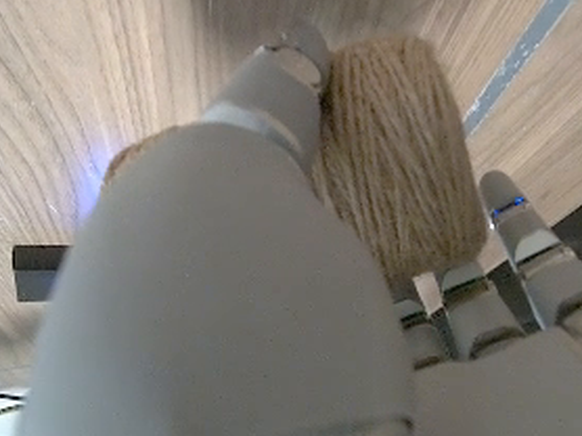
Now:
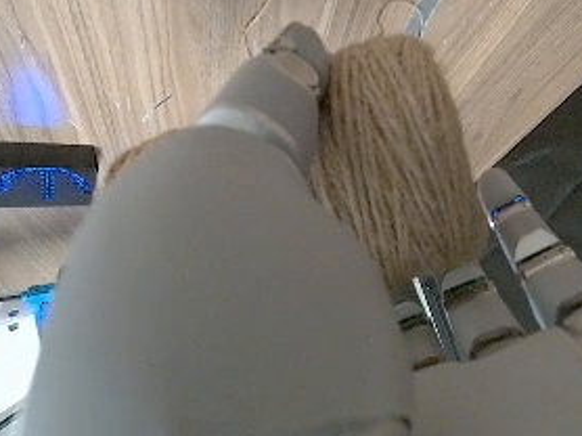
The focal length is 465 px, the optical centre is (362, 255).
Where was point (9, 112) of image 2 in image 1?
[71, 222]
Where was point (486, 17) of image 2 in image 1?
[519, 138]
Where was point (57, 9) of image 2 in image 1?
[127, 147]
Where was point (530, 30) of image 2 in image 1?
[561, 146]
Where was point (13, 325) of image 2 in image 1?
hidden
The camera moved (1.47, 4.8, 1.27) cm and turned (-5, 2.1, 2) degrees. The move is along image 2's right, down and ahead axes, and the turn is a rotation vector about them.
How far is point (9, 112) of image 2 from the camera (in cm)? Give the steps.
Match in image 1: (71, 222)
Lens distortion: small, but non-square pixels can throw off triangulation
Depth by eye: about 32.7 cm
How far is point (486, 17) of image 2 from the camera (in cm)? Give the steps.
Match in image 1: (519, 138)
Lens distortion: small, but non-square pixels can throw off triangulation
Depth by eye: about 38.4 cm
